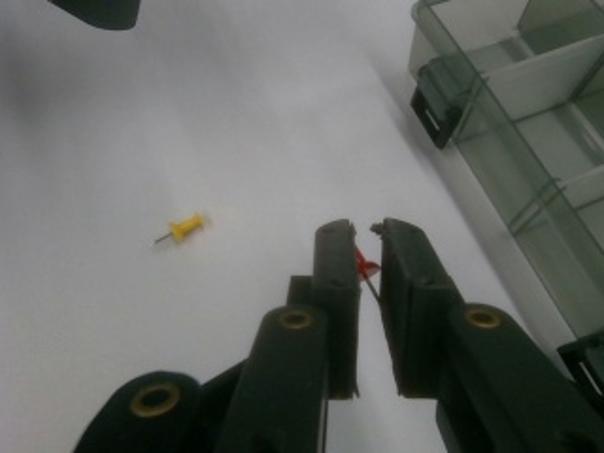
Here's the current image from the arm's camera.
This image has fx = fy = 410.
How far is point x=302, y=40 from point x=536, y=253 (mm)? My estimate is 153 millimeters.
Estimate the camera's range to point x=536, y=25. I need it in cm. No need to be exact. About 19 centimeters.
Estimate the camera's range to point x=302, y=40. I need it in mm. I'd estimate 214 millimeters.
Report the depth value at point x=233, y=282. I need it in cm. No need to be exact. Around 17 centimeters.
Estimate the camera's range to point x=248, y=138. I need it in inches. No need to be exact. 8 inches or so.
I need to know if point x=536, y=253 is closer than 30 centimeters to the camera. yes
